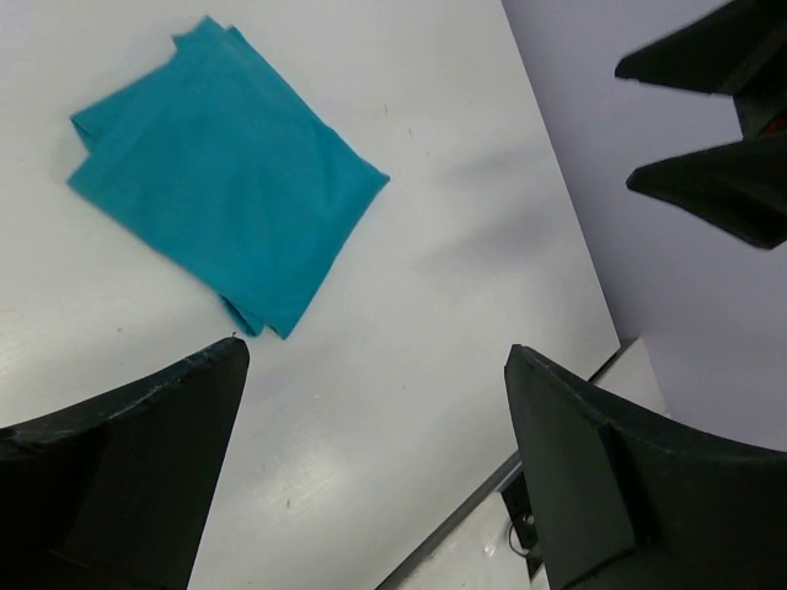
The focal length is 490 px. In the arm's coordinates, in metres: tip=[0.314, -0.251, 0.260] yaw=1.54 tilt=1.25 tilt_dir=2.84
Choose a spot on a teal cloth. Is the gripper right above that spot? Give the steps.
Teal cloth: at (212, 160)
Where the gripper would land: (169, 394)
Gap right in the picture ≈ -0.003 m
Gap up in the picture ≈ 0.162 m
Picture right, in the arm's axes = (cos(yaw), sin(yaw)) = (cos(1.54), sin(1.54)) = (0.031, 1.000)
Picture up, in the arm's axes = (-sin(yaw), cos(yaw)) = (-1.000, 0.031)
Move = gap right × picture right + gap up × picture up = -0.003 × (0.031, 1.000) + 0.162 × (-1.000, 0.031) = (-0.162, 0.002) m
Target = tip + move = (0.314, -0.251) + (-0.162, 0.002) = (0.152, -0.249) m
Distance to move = √((-0.162)² + 0.002²) = 0.162 m
Lined up (within 0.02 m)? 0.162 ≥ 0.02, so no
